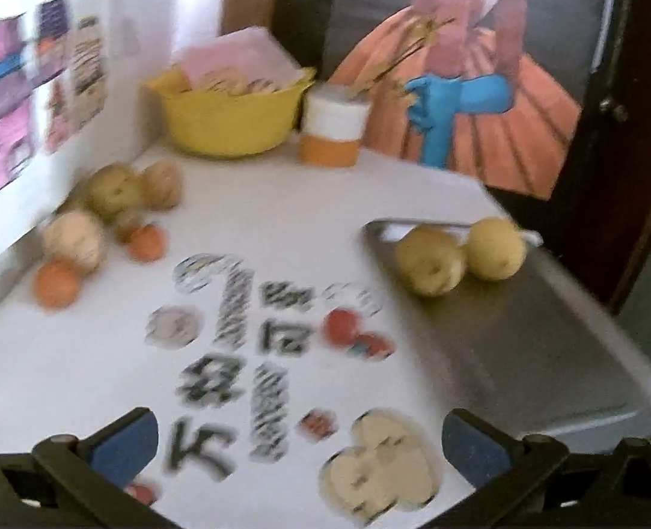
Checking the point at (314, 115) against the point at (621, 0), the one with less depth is the point at (314, 115).
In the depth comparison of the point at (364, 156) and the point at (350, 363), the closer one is the point at (350, 363).
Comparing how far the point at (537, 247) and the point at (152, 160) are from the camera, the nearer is the point at (537, 247).
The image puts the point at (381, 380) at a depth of 26.4 cm.
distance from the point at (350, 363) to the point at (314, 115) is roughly 37.0 cm
